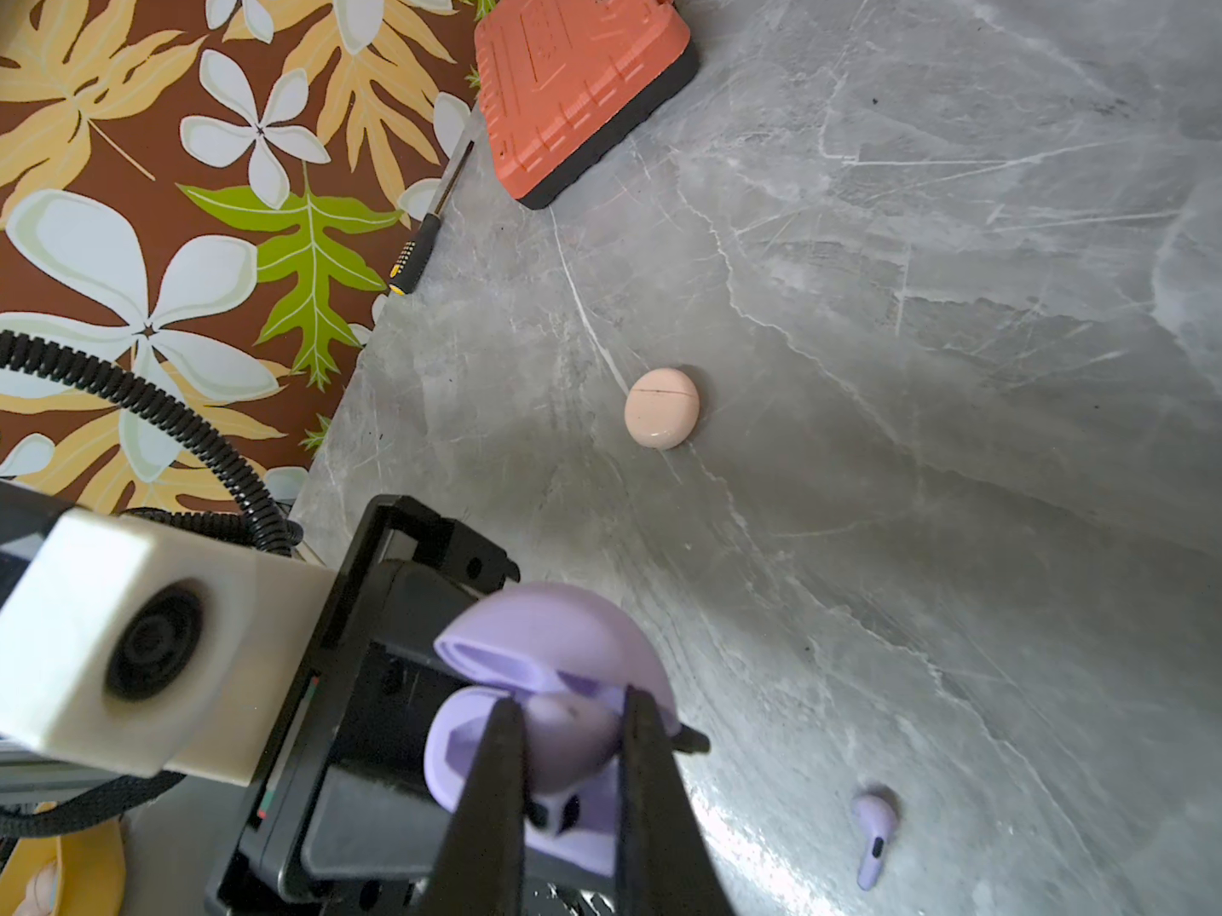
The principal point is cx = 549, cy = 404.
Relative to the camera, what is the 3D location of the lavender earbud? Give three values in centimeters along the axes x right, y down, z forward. 0.2, 4.7, 8.7
